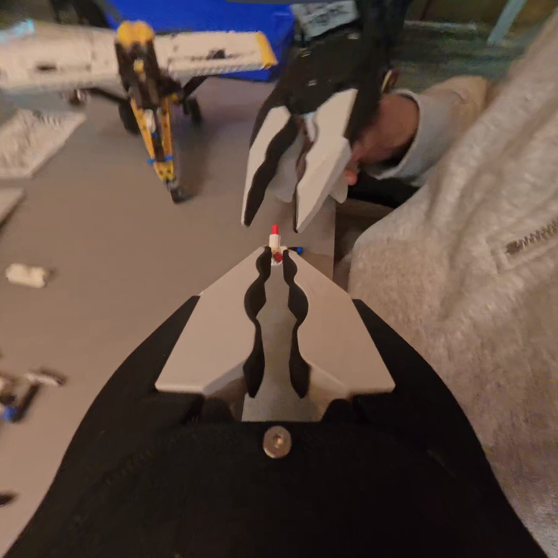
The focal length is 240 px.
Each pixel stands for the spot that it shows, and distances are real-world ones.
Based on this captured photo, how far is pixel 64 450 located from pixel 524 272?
0.282 metres

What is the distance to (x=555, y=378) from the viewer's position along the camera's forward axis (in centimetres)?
8.9

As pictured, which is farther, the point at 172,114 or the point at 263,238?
the point at 172,114

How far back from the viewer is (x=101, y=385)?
17.7 cm

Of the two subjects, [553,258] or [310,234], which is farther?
[310,234]

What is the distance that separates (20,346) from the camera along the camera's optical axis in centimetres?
19.1

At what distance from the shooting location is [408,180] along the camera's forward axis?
259mm

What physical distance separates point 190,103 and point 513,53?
3.876 meters

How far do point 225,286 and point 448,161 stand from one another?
20.7 centimetres

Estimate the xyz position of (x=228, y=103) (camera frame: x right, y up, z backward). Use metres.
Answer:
(-0.082, 0.286, -0.391)

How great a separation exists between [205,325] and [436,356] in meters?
0.137

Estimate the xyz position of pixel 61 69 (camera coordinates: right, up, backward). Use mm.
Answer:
(-215, 208, -240)

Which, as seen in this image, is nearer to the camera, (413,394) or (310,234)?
(413,394)

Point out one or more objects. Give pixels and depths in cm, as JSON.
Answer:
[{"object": "grey worktop", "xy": [101, 253], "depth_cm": 23.6}]

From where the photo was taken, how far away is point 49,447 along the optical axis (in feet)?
0.518

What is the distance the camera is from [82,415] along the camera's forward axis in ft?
0.548

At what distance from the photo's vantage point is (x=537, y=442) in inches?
3.41

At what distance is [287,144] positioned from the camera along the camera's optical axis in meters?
0.194
